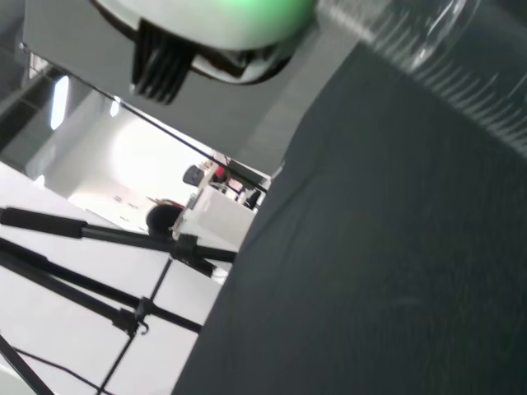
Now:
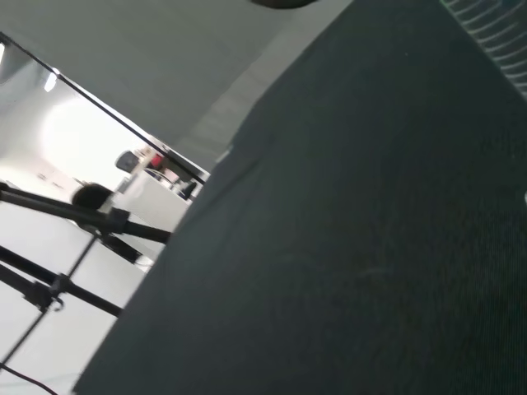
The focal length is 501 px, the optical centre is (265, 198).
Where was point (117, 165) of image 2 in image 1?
[184, 180]
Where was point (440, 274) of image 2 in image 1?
[460, 307]
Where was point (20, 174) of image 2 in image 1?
[98, 199]
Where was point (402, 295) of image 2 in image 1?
[430, 327]
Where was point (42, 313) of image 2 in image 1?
[130, 337]
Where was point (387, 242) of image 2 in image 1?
[417, 273]
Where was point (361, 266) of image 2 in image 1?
[396, 296]
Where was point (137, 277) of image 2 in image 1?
[213, 288]
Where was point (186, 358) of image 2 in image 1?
[256, 380]
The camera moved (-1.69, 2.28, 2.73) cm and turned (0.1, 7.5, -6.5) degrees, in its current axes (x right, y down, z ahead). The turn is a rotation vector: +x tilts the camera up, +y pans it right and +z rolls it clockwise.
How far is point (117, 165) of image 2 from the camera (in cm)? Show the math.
In image 1: (184, 180)
Lens distortion: small
With the camera's turn undone = (184, 180) rotated by (-0.1, -7.5, 6.5) degrees = (118, 167)
Parallax in y = 167 - 165 = 2 px, too small to triangulate
Depth by eye ≈ 621.9 cm
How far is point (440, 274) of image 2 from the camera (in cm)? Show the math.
In image 1: (460, 307)
Lens distortion: small
With the camera's turn undone = (460, 307) rotated by (-0.1, -7.5, 6.5) degrees = (375, 321)
Parallax in x = 375 - 440 = -65 px
Pixels from centre = 375 - 265 = 110 px
Depth = (focal length · move right - pixels from centre · move ahead) / parallax = (501 · (-1.69) - 110 · 2.73) / (-65) = (-846.69 - 300.3) / (-65) = -1146.99 / (-65) = 17.6 cm
